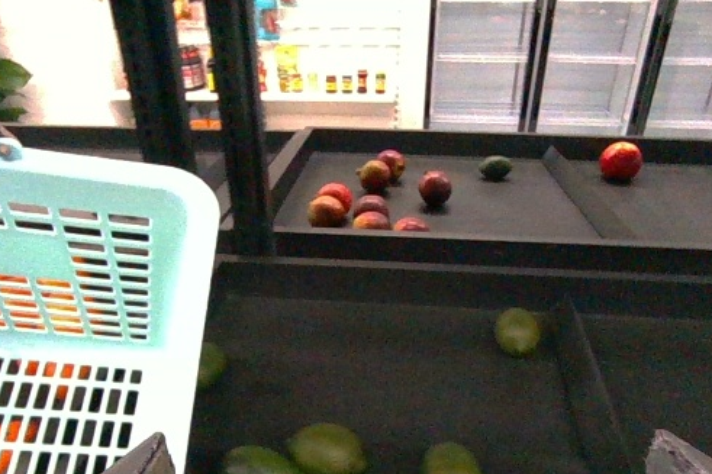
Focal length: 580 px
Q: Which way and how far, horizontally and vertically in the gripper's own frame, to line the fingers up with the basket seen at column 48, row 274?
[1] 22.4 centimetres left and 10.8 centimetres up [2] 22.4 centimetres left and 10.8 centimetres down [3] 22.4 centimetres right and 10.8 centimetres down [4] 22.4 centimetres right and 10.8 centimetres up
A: [2]
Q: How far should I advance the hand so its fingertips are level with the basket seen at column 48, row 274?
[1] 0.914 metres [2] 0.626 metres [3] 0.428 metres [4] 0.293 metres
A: [4]
